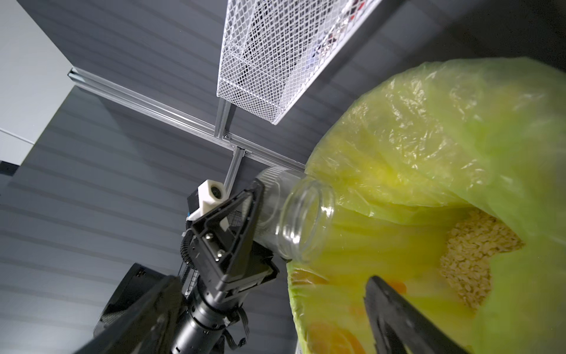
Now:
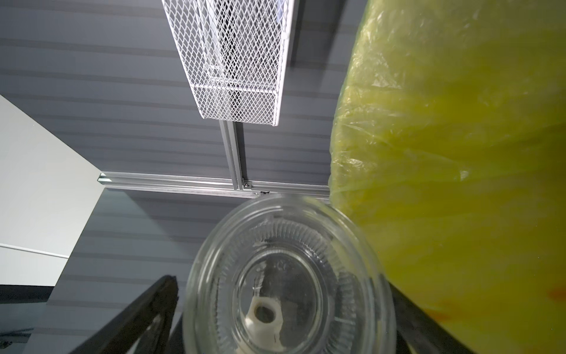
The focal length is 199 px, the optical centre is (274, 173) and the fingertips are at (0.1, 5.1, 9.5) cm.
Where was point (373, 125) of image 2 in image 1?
[337, 165]
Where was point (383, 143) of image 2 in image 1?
[338, 177]
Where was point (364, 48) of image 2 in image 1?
[350, 118]
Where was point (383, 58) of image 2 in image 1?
[358, 130]
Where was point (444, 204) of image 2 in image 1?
[354, 226]
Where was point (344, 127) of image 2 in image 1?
[320, 157]
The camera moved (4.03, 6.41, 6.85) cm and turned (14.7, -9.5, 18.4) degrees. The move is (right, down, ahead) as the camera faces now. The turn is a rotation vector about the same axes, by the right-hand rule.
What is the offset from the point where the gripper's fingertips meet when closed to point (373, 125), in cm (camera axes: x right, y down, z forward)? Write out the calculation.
Match in image 1: (337, 165)
Lens distortion: small
Without the rotation = (337, 165) rotated by (-14.7, 9.5, -18.4) degrees = (378, 190)
Shift in y = 190 - 125 = 65 px
Pixels from centre = 190 - 173 = 17 px
Depth = (focal length × move down - pixels from centre × move ahead) / shift = (199 × 6.41 - 17 × 6.85) / 65 = (1275.59 - 116.45) / 65 = 1159.14 / 65 = 17.8 cm
Right of the camera ≈ 8.9 cm
Down from the camera ≈ -4.0 cm
From the fingertips = (right, down, depth) - fingertips = (8.9, -4.0, 17.8) - (0.1, 5.1, 9.5) = (8.8, -9.1, 8.3) cm
Between the fingers? no
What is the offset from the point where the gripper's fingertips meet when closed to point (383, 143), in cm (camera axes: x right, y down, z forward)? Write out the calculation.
Match in image 1: (338, 177)
Lens distortion: small
Without the rotation = (338, 177) rotated by (-14.7, 9.5, -18.4) degrees = (385, 202)
Shift in y = 202 - 143 = 59 px
Pixels from centre = 202 - 173 = 29 px
Depth = (focal length × move down - pixels from centre × move ahead) / shift = (199 × 6.41 - 29 × 6.85) / 59 = (1275.59 - 198.65) / 59 = 1076.94 / 59 = 18.3 cm
Right of the camera ≈ 10.1 cm
Down from the camera ≈ -2.6 cm
From the fingertips = (right, down, depth) - fingertips = (10.1, -2.6, 18.3) - (0.1, 5.1, 9.5) = (10.0, -7.7, 8.8) cm
Between the fingers? no
